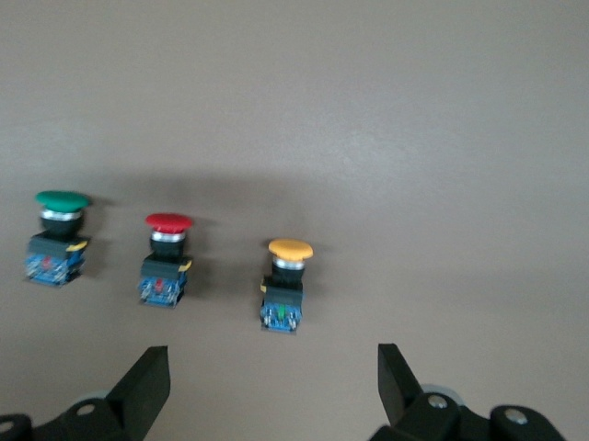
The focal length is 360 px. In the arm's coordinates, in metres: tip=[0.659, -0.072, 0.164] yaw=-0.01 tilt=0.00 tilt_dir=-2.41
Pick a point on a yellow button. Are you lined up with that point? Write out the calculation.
Yellow button: at (291, 250)
Spot straight below the gripper: (283, 269)
Error right in the picture ≈ 0.007 m
Error up in the picture ≈ 0.017 m
Picture right, in the arm's axes = (cos(yaw), sin(yaw)) = (cos(-0.01), sin(-0.01)) = (1.000, -0.010)
Picture up, in the arm's axes = (-sin(yaw), cos(yaw)) = (0.010, 1.000)
Move = error right * picture right + error up * picture up = 0.007 * (1.000, -0.010) + 0.017 * (0.010, 1.000) = (0.007, 0.017) m
Target = tip + move = (0.659, -0.072) + (0.007, 0.017) = (0.666, -0.055) m
Length of the move = sqrt(0.007^2 + 0.017^2) = 0.018 m
Lined up (within 0.02 m)? 0.018 < 0.02, so yes
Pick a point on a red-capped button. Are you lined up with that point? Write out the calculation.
Red-capped button: at (164, 222)
Spot straight below the gripper: (283, 269)
Error right in the picture ≈ -0.101 m
Error up in the picture ≈ 0.043 m
Picture right, in the arm's axes = (cos(yaw), sin(yaw)) = (cos(-0.01), sin(-0.01)) = (1.000, -0.010)
Picture up, in the arm's axes = (-sin(yaw), cos(yaw)) = (0.010, 1.000)
Move = error right * picture right + error up * picture up = -0.101 * (1.000, -0.010) + 0.043 * (0.010, 1.000) = (-0.101, 0.044) m
Target = tip + move = (0.659, -0.072) + (-0.101, 0.044) = (0.558, -0.028) m
Length of the move = sqrt((-0.101)^2 + 0.044^2) = 0.110 m
Lined up (within 0.02 m)? 0.110 >= 0.02, so no
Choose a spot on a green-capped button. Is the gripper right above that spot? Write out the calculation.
Green-capped button: at (56, 201)
Spot straight below the gripper: (283, 269)
Error right in the picture ≈ -0.190 m
Error up in the picture ≈ 0.062 m
Picture right, in the arm's axes = (cos(yaw), sin(yaw)) = (cos(-0.01), sin(-0.01)) = (1.000, -0.010)
Picture up, in the arm's axes = (-sin(yaw), cos(yaw)) = (0.010, 1.000)
Move = error right * picture right + error up * picture up = -0.190 * (1.000, -0.010) + 0.062 * (0.010, 1.000) = (-0.189, 0.064) m
Target = tip + move = (0.659, -0.072) + (-0.189, 0.064) = (0.470, -0.008) m
Length of the move = sqrt((-0.189)^2 + 0.064^2) = 0.200 m
Lined up (within 0.02 m)? 0.200 >= 0.02, so no
